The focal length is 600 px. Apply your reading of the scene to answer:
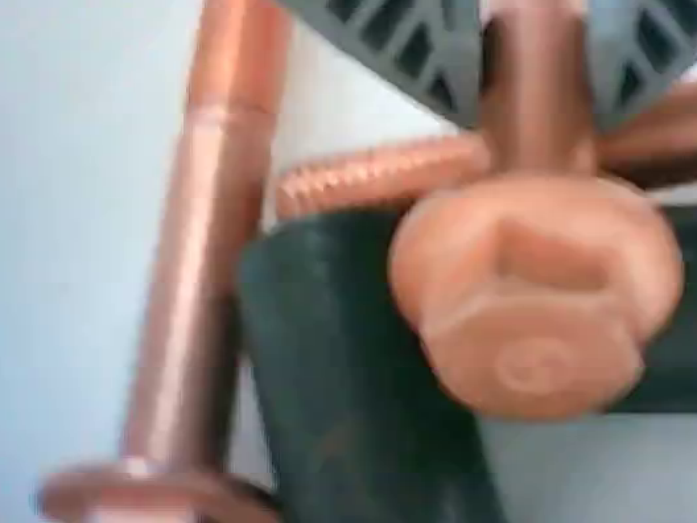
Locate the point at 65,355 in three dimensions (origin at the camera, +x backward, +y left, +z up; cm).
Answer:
(-14.6, 6.7, -2.2)

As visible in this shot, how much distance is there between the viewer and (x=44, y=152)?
0.124m

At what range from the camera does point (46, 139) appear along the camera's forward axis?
0.403 ft

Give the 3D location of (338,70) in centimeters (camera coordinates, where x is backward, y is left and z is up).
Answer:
(-11.9, 0.2, 3.8)

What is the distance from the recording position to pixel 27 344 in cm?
14.4

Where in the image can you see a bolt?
(533,292)

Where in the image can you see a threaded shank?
(376, 173)

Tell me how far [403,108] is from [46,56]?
2.76 inches

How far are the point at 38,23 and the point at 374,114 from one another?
66 millimetres

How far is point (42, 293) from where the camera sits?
139 millimetres

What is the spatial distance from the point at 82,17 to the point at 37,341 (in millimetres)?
75

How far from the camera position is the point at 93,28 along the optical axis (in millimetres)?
114

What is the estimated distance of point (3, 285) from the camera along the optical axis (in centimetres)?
13.7

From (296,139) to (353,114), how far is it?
0.013 m

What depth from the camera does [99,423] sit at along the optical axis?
0.510 ft

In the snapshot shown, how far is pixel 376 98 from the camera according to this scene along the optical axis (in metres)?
0.121
